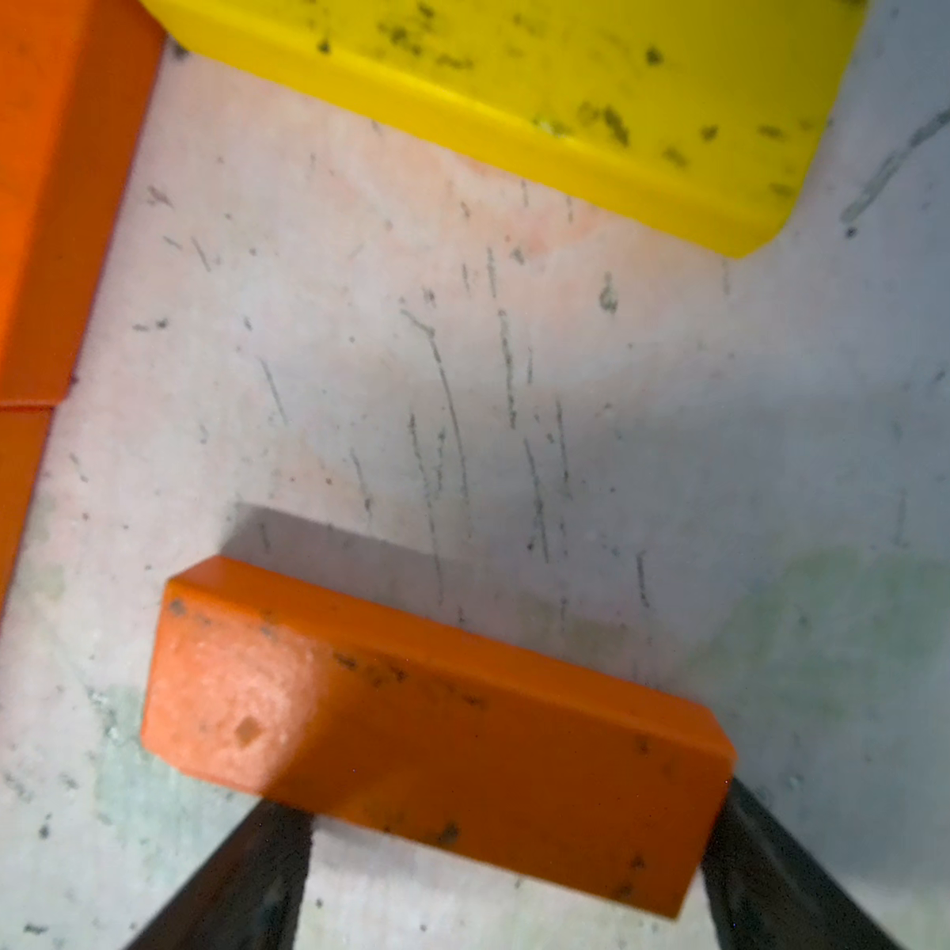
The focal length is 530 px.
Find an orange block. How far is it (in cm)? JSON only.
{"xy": [426, 731], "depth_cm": 7.8}
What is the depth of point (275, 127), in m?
0.083
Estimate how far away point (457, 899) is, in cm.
10.1
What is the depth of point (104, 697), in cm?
9.9
